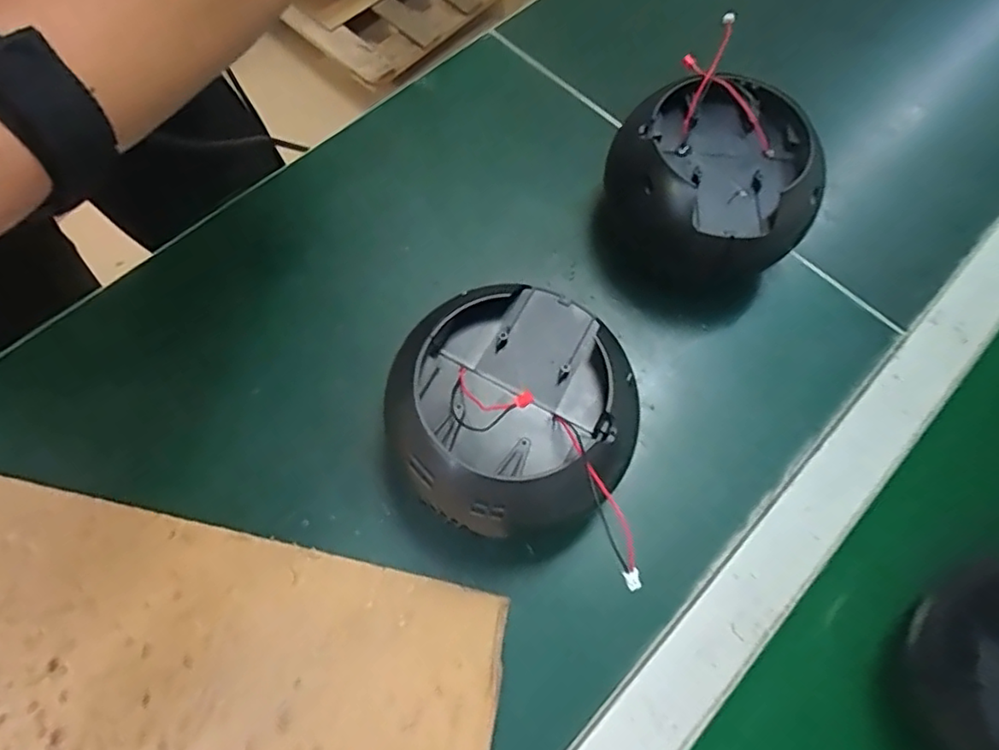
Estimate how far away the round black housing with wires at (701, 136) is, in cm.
40.2
